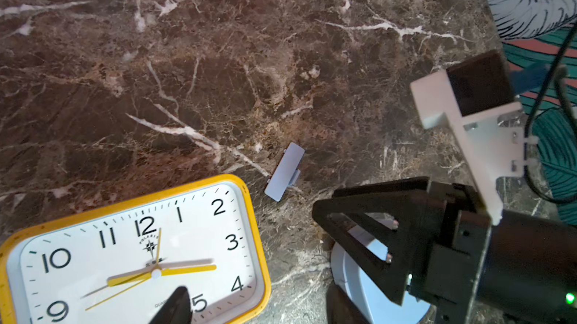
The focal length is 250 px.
Q: left or right for the yellow clock located at column 87, row 272
A: Left
Q: How much distance separates the camera from the yellow clock located at column 87, row 272?
A: 15.0 cm
